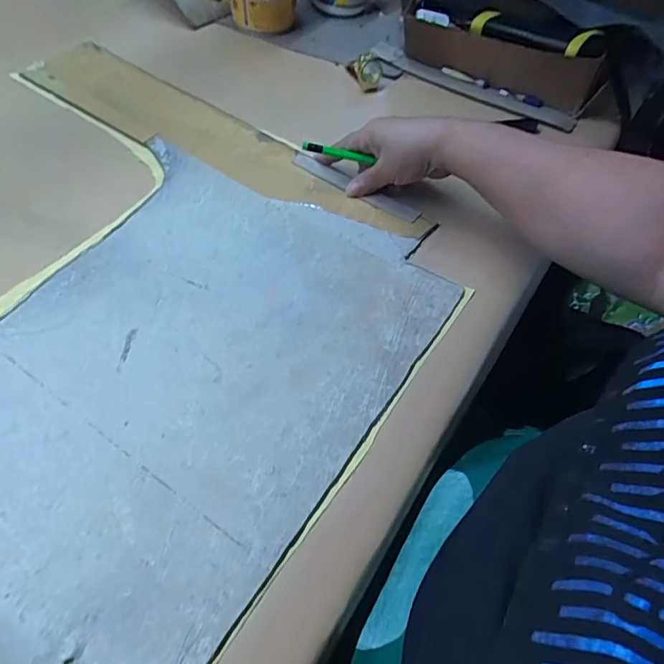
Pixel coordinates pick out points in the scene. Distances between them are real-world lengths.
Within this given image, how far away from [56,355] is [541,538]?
1.053 ft

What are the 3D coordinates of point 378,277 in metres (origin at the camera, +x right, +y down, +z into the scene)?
(0.038, -0.044, 0.405)

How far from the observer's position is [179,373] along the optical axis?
34.8 cm

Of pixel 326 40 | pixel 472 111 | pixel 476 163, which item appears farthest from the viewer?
pixel 326 40

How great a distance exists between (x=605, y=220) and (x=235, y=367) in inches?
10.85

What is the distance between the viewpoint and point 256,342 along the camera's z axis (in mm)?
367

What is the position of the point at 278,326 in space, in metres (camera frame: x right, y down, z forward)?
(-0.041, -0.004, 0.376)

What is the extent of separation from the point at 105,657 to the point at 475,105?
0.591m

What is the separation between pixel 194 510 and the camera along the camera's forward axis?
0.977ft

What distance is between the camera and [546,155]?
0.356 metres

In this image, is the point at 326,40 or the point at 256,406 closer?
the point at 256,406

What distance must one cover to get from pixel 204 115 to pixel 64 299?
244 mm

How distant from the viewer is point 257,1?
0.565 metres

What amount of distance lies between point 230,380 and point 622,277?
0.924ft

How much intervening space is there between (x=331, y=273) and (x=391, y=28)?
41.0 cm

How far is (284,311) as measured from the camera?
0.384 m

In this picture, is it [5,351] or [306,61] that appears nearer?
[5,351]

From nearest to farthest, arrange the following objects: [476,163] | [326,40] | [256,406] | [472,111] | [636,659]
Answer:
[636,659] < [256,406] < [476,163] < [472,111] < [326,40]

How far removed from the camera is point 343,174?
47.3 centimetres

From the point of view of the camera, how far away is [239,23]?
598mm

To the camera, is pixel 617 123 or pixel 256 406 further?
pixel 617 123

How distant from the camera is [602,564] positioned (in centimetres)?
15.5

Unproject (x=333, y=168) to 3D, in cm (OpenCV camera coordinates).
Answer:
(0.2, -15.7, 47.7)
